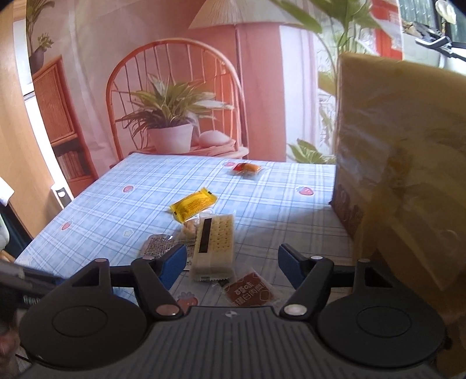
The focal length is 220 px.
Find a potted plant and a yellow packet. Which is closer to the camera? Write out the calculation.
Potted plant: pixel (169, 111), depth ~ 54.1 cm
Yellow packet: pixel (196, 201), depth ~ 33.0 cm
Compare the depths: 33.0 < 54.1
Answer: yellow packet
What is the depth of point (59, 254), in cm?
27.6
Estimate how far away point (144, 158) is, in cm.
55.1
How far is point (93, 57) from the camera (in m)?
0.437
